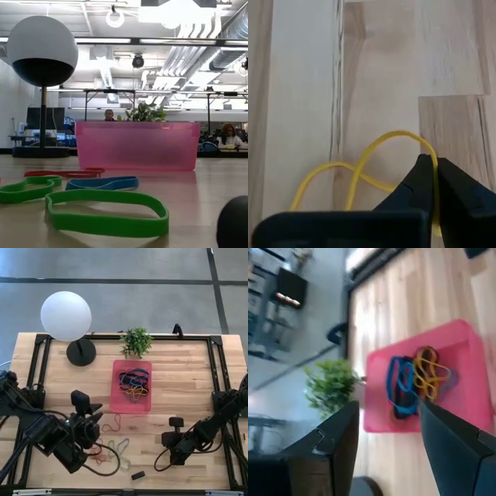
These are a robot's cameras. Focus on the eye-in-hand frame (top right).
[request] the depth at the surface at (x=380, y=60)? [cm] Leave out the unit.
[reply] 14
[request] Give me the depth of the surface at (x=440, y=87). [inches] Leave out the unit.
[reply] 5
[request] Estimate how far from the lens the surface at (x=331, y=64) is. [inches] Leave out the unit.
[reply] 6
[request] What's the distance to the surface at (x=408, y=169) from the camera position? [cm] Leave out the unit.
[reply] 12
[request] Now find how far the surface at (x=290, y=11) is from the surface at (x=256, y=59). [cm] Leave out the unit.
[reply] 4
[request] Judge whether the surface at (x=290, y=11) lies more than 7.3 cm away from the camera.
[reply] Yes.
